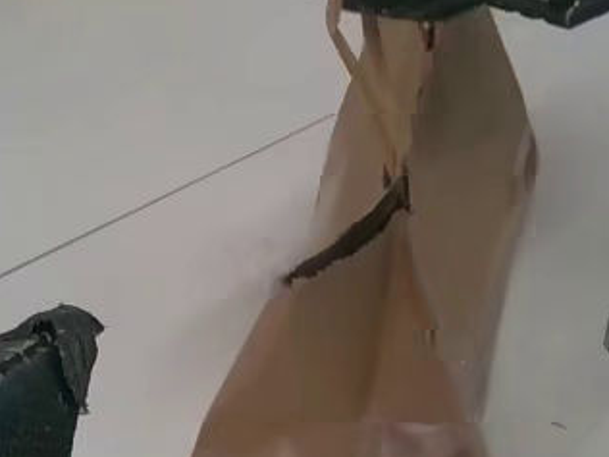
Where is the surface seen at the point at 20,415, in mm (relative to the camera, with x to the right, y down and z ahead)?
(-29, 19, 76)

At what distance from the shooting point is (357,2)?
183 millimetres

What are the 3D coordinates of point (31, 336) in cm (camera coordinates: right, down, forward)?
(-3.1, 1.3, 8.7)

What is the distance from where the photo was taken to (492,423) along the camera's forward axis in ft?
0.956

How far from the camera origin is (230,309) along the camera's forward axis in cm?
34.1

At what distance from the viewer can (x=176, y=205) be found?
0.394 metres

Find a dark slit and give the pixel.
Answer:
(347,236)

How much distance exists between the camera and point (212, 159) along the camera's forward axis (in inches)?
16.71

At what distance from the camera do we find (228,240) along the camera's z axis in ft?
1.233

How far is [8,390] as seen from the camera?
75 millimetres

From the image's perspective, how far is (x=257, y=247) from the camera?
0.373 meters
